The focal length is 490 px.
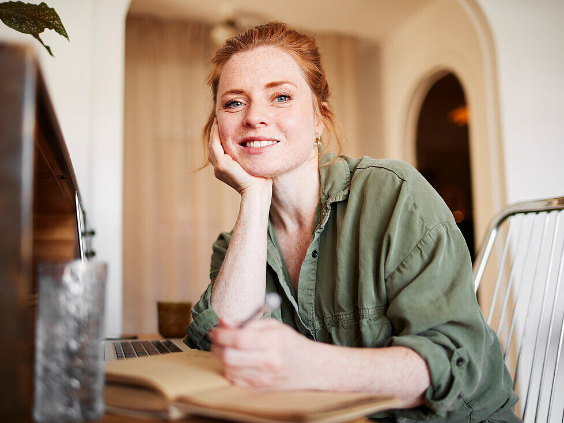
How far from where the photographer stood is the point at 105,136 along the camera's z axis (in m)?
2.11

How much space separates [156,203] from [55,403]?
335 cm

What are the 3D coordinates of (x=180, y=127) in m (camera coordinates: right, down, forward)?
(-0.79, -0.65, 3.77)

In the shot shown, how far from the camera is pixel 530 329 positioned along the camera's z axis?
2.53 m

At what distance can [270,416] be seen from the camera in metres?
0.36

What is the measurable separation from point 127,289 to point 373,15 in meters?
2.85

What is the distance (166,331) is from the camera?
4.70ft

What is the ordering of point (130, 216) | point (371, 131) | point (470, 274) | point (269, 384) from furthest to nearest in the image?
point (371, 131) > point (130, 216) > point (470, 274) > point (269, 384)

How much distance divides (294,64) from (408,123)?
3.11 metres

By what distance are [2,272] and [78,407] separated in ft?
0.43

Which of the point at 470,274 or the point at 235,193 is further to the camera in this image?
the point at 235,193

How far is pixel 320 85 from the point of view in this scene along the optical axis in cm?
119

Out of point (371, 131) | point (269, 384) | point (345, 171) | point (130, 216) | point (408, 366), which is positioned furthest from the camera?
point (371, 131)

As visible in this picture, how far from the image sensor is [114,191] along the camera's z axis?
83.8 inches

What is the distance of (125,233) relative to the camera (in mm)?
3590

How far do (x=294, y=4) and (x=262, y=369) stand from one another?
366 centimetres

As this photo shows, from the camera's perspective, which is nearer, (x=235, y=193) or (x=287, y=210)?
(x=287, y=210)

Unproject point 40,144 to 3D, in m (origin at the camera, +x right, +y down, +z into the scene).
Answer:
(-0.30, -0.08, 0.60)

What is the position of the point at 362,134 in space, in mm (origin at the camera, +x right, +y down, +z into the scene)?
(713, -684, 4327)

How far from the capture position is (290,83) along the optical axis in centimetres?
105

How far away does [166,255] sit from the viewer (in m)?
3.66

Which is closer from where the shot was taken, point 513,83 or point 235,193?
point 513,83

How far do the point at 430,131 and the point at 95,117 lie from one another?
159 inches
